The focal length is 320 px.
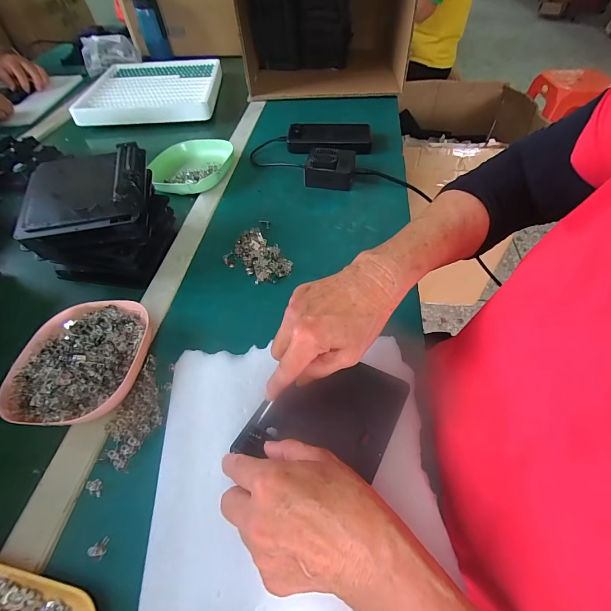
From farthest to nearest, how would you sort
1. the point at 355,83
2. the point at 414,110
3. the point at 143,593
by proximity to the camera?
the point at 414,110, the point at 355,83, the point at 143,593

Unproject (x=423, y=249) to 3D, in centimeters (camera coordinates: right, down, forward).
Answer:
(9.8, -4.7, 26.8)

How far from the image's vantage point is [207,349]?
348 millimetres

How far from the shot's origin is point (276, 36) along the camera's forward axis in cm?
76.0

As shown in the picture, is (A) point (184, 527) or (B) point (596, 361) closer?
(B) point (596, 361)

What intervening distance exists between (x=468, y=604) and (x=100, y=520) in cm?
26.9

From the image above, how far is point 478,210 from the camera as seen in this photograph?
0.28m

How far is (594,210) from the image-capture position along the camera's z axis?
8.63 inches

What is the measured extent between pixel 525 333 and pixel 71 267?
0.49 meters

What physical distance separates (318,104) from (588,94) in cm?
138.3

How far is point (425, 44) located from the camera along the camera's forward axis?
3.937 ft

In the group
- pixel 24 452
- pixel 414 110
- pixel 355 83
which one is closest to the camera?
pixel 24 452

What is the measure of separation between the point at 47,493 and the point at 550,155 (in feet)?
1.73

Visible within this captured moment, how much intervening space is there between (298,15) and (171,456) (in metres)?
0.93

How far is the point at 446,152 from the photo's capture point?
0.84 meters

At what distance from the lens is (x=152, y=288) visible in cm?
41.0

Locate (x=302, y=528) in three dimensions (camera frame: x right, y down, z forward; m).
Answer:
(-0.002, 0.131, 0.193)

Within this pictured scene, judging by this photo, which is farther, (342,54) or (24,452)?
(342,54)

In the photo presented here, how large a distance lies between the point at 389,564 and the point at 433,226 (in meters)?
0.24

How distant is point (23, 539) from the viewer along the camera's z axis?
0.26m

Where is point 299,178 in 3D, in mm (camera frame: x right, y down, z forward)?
(-10, -210, 532)

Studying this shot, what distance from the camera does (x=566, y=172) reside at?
0.29 meters

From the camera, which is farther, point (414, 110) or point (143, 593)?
point (414, 110)
